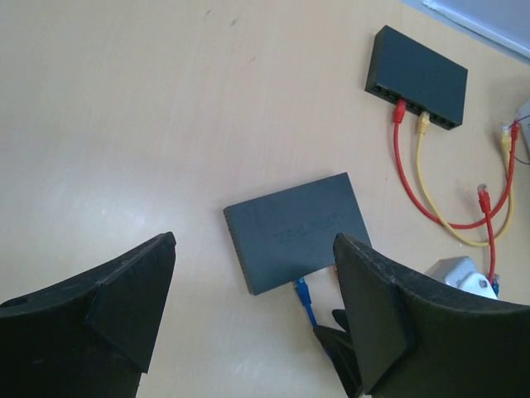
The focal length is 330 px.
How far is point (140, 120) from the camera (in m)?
0.352
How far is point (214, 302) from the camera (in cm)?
34.6
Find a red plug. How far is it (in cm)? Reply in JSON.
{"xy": [400, 109], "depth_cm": 45.1}
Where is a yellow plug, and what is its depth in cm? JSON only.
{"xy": [424, 120], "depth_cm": 46.1}
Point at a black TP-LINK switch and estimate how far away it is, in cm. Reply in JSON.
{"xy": [407, 70], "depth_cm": 45.7}
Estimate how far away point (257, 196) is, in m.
0.381
